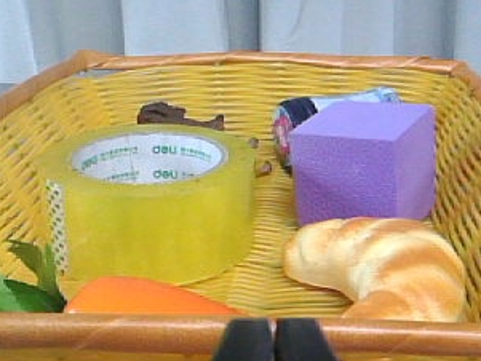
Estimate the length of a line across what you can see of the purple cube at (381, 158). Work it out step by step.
Physical size ≈ 8.0 cm
Edge pixels: (292, 164), (434, 156)
Size in pixels = √((434 - 292)² + (164 - 156)²) = 142 px
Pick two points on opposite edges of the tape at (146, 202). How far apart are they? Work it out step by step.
Physical size ≈ 9.8 cm
Edge pixels: (46, 202), (251, 205)
Size in pixels = √((251 - 46)² + (205 - 202)²) = 205 px
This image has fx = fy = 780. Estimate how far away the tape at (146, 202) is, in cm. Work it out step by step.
Depth = focal length · physical size / size in pixels = 780 · 9.8 / 205 = 37.3 cm
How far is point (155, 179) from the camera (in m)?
0.443
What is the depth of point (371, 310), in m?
0.291
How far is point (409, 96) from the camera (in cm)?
54.0
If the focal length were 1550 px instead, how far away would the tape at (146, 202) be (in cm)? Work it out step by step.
Depth = focal length · physical size / size in pixels = 1550 · 9.8 / 205 = 74.1 cm
